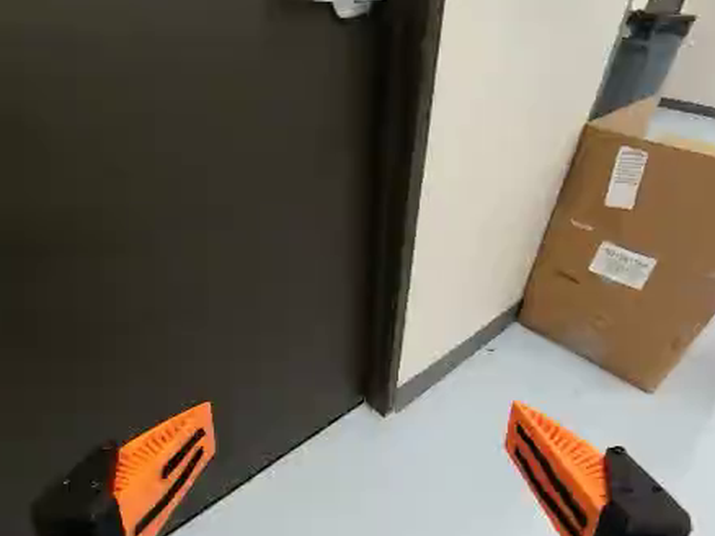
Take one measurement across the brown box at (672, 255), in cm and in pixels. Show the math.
Physical span ≈ 69.6 cm
Edge pixels: (627, 381), (712, 148)
Apparent span = √((712 - 627)² + (381 - 148)²) = 248 px
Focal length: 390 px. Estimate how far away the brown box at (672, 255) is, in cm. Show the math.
Distance from the camera = focal length · physical span / apparent span = 390 · 69.6 / 248 = 109.5 cm
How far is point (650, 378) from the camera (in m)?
1.197
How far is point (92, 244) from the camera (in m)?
0.500
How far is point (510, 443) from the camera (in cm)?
18.2
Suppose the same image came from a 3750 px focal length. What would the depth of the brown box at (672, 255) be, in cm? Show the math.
Distance from the camera = focal length · physical span / apparent span = 3750 · 69.6 / 248 = 1052.4 cm
